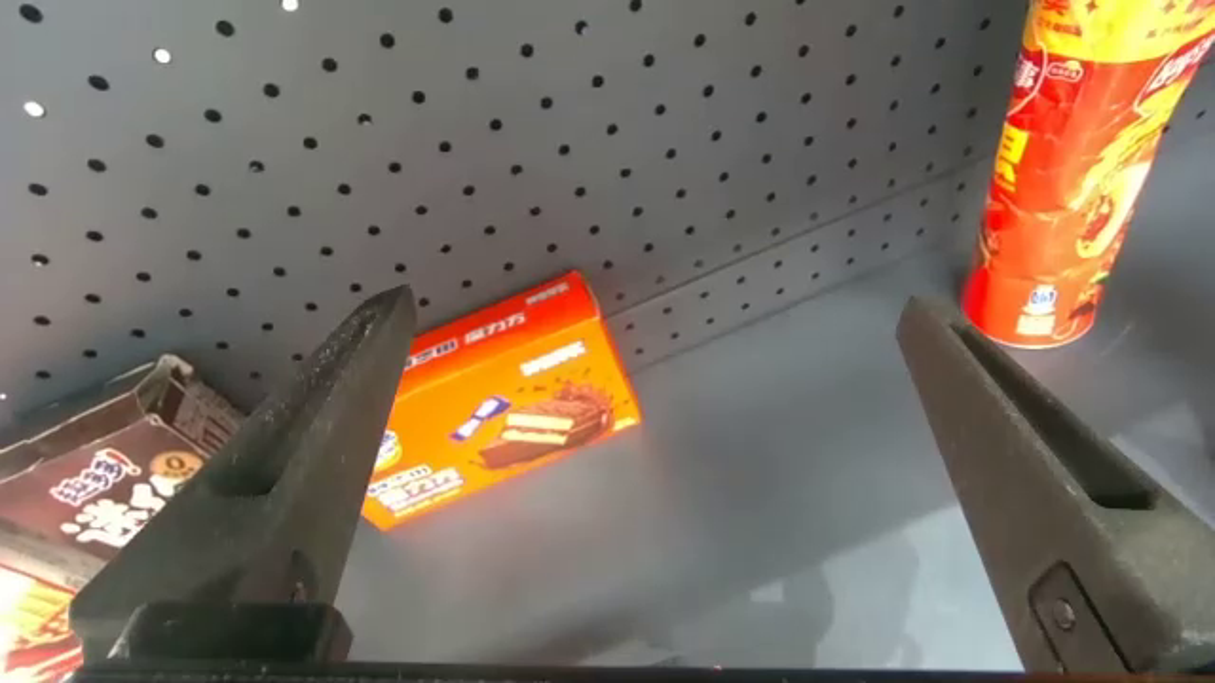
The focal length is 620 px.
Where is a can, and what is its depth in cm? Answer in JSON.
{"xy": [1111, 50], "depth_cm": 22.0}
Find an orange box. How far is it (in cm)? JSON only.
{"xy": [517, 389], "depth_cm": 32.0}
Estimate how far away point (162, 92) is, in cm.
21.8
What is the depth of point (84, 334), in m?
0.266
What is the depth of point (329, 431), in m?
0.088
